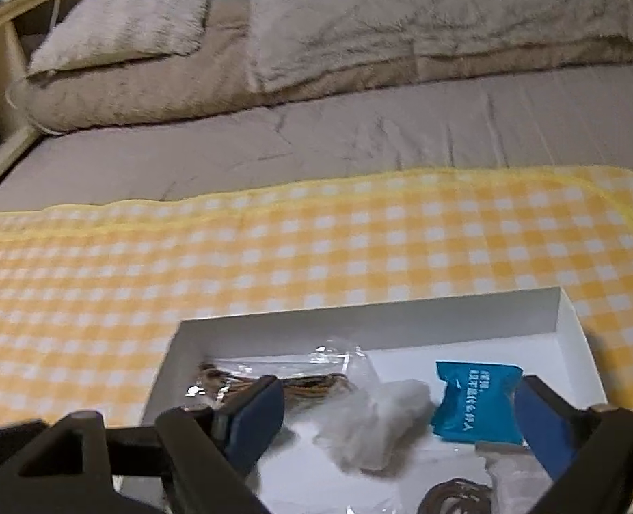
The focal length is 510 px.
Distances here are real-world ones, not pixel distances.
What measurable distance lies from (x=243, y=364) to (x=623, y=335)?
32.0 centimetres

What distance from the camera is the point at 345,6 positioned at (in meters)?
0.803

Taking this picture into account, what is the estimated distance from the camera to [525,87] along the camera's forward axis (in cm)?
71.8

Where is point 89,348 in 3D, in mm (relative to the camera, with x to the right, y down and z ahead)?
(-243, 94, 496)

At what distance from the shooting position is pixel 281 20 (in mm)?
832

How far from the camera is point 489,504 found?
10.80 inches

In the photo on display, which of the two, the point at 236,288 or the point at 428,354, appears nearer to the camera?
the point at 428,354

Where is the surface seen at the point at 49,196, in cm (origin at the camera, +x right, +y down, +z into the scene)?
(-45.2, -9.9, 76.6)

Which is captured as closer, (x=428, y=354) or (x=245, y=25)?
(x=428, y=354)

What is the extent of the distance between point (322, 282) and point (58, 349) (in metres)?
0.302

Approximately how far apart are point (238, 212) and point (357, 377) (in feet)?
0.980

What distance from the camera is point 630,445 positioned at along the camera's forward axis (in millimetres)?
68

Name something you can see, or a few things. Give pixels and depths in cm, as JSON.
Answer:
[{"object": "shallow white box", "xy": [366, 319], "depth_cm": 39.1}, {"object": "white crumpled wad", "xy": [374, 423], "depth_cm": 31.8}, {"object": "blue packet", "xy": [474, 401], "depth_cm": 32.6}, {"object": "yellow checked cloth", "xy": [325, 240], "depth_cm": 53.5}]

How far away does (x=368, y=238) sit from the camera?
0.520 meters

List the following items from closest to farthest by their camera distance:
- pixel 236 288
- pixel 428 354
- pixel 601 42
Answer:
1. pixel 428 354
2. pixel 236 288
3. pixel 601 42

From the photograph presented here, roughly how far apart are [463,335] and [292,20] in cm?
66.8

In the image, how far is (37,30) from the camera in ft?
3.237

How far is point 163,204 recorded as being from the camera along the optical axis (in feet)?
2.201
